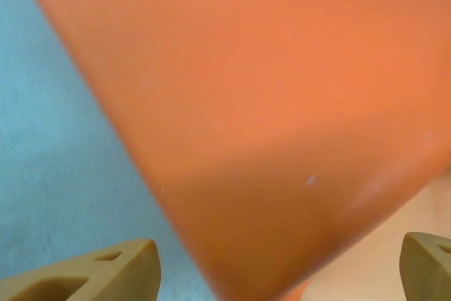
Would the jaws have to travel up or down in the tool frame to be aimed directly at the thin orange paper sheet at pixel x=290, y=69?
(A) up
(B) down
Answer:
A
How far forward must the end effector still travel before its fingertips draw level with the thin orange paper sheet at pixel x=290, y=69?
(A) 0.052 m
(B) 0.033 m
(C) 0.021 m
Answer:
A
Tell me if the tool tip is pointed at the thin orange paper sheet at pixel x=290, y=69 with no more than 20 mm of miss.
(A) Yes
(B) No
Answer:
B
